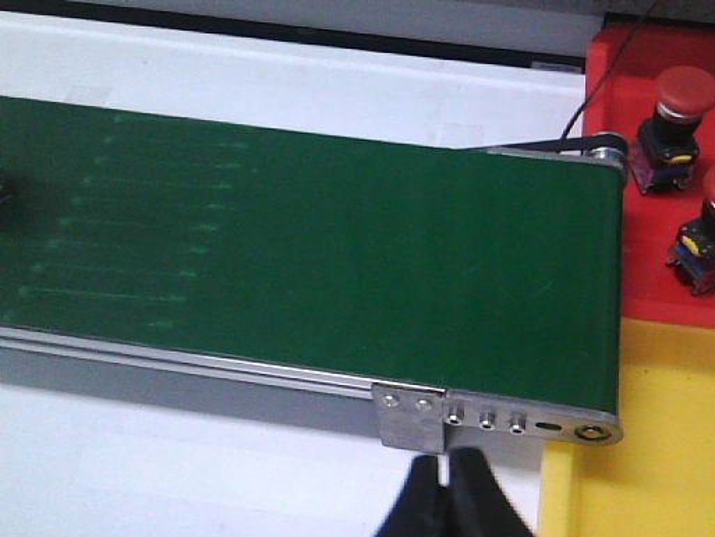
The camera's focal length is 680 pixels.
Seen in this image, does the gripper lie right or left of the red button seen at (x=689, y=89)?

Left.

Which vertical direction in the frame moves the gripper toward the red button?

Up.

